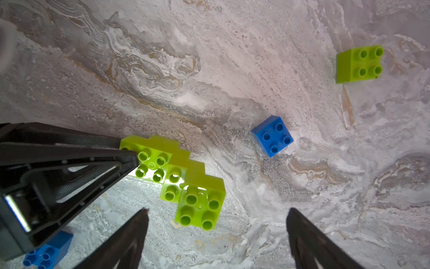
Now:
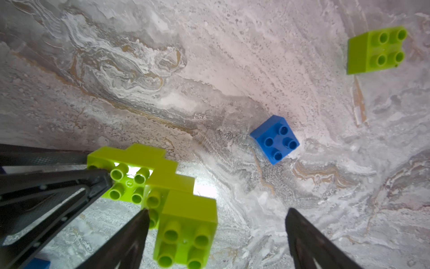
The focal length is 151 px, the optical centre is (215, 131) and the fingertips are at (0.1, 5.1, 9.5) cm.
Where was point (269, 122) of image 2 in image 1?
[268, 120]
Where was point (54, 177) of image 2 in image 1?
[100, 152]
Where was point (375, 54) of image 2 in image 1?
[357, 67]
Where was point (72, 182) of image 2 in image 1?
[111, 158]
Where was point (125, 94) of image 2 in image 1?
[149, 92]
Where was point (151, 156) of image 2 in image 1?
[169, 144]
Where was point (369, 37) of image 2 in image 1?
[352, 53]
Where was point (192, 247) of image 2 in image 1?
[205, 211]
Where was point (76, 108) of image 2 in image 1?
[108, 101]
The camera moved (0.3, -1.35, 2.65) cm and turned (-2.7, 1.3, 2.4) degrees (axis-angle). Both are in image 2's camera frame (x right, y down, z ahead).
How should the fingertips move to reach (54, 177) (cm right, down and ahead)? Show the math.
Match in image 1: (100, 152)
Lens distortion: small
Without the rotation = (100, 152) rotated by (2.7, -1.3, -2.4) degrees = (96, 150)
Disparity in x = 96 − 54 = 42 px
Pixels from centre = 96 − 215 = -119 px
Depth = (focal length × move right − pixels from centre × move ahead) ÷ disparity = (151 × 0.3 − (-119) × 2.65) ÷ 42 = (45.3 − (-315.35)) ÷ 42 = 360.65 ÷ 42 = 8.6 cm
Right of the camera ≈ -9.1 cm
Down from the camera ≈ 2.4 cm
Offset = (right, down, depth) − fingertips = (-9.1, 2.4, 8.6) − (0.1, 5.1, 9.5) = (-9.2, -2.7, -0.9) cm
Would closing now pinch that exact spot? no
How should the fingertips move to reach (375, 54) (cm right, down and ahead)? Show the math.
Match in image 1: (357, 67)
Lens distortion: small
Without the rotation = (357, 67) rotated by (2.7, -1.3, -2.4) degrees = (351, 54)
Disparity in x = 351 − 375 = -24 px
Pixels from centre = 351 − 215 = 136 px
Depth = (focal length × move right − pixels from centre × move ahead) ÷ disparity = (151 × 0.3 − 136 × 2.65) ÷ (-24) = (45.3 − 360.4) ÷ (-24) = -315.1 ÷ (-24) = 13.1 cm
Right of the camera ≈ 13.9 cm
Down from the camera ≈ -6.2 cm
Offset = (right, down, depth) − fingertips = (13.9, -6.2, 13.1) − (0.1, 5.1, 9.5) = (13.8, -11.3, 3.6) cm
Would closing now pinch that exact spot? no
